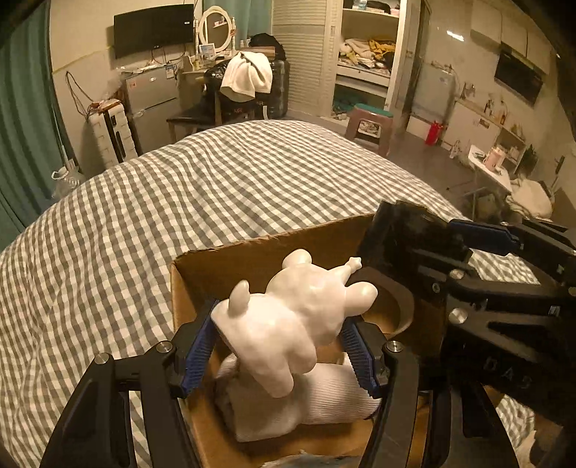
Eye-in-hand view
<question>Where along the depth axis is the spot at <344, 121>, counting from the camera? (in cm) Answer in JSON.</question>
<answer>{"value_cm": 219.4}</answer>
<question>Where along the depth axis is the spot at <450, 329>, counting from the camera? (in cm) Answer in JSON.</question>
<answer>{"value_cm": 5.6}</answer>
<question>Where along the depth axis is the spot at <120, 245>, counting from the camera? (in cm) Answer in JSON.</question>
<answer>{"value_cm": 22.3}</answer>
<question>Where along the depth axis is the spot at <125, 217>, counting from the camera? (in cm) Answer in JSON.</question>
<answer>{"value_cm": 24.8}</answer>
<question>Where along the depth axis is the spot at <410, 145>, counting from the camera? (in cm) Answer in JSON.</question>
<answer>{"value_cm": 227.3}</answer>
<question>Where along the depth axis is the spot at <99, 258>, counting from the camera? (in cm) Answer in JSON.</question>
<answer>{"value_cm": 20.5}</answer>
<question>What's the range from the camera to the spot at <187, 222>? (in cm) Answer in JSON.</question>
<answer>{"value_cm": 27.5}</answer>
